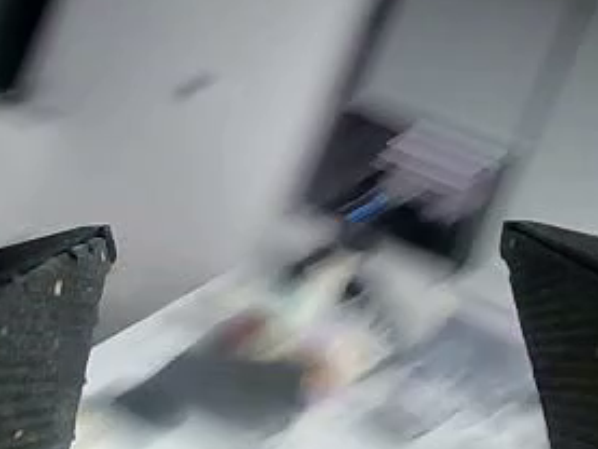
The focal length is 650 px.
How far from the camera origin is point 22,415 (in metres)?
0.07

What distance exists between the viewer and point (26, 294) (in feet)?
0.25

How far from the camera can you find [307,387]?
0.99 meters

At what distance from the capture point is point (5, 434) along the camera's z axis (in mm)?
70

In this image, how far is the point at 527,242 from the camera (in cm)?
9.3
